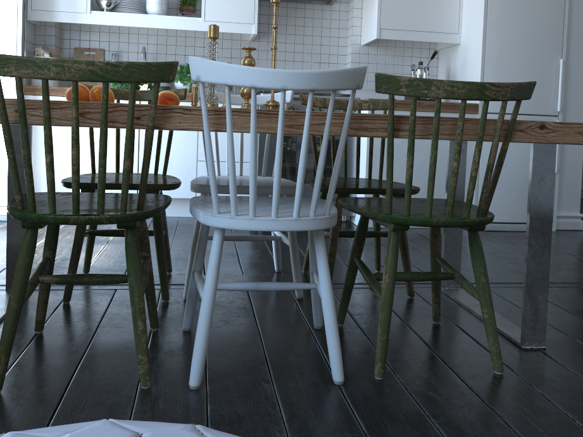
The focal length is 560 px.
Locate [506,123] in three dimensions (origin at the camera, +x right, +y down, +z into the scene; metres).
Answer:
(0.60, -0.27, 1.55)

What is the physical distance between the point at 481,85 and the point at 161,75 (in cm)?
82

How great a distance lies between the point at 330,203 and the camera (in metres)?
1.49

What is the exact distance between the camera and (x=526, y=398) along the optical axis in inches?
59.7

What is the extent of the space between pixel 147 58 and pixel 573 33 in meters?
3.14

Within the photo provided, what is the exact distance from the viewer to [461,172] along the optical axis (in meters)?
2.34

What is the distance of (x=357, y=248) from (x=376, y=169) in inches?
76.5

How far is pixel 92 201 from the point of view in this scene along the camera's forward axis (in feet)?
5.17

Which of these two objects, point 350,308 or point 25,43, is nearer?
point 350,308

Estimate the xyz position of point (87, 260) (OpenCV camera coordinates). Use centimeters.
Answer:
(-88, 18, 243)

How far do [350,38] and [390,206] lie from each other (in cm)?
305

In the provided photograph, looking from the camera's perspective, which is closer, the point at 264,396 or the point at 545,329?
the point at 264,396

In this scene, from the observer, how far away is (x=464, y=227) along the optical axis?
1.54m

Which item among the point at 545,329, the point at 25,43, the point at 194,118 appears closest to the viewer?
the point at 194,118

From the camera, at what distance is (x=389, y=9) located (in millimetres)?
3877

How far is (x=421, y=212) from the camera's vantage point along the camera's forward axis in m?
1.61

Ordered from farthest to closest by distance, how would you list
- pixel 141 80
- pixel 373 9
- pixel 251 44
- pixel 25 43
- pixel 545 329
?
1. pixel 251 44
2. pixel 373 9
3. pixel 25 43
4. pixel 545 329
5. pixel 141 80

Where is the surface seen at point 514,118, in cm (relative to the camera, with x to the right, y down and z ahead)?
(62, -28, 152)

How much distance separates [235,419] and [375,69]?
348cm

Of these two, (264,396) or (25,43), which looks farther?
(25,43)

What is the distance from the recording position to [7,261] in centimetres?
212

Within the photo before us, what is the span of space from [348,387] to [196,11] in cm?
345

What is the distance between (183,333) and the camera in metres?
1.84
